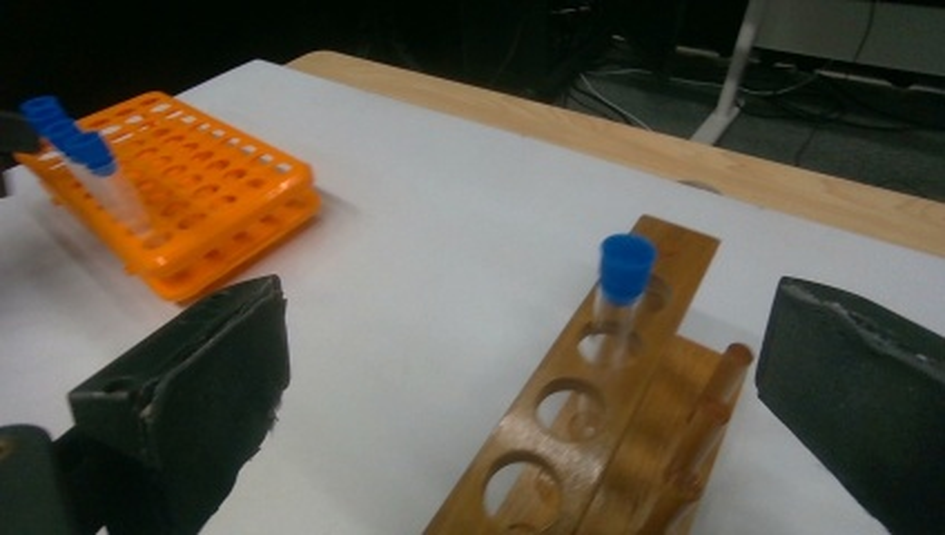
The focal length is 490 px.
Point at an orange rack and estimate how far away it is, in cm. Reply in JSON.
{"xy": [228, 195], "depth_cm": 32.3}
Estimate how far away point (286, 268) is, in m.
0.336
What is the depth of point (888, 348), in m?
0.063
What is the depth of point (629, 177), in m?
0.381
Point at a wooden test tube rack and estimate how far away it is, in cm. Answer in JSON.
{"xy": [605, 462], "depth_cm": 14.3}
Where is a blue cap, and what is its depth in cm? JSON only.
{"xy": [627, 250], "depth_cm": 14.8}
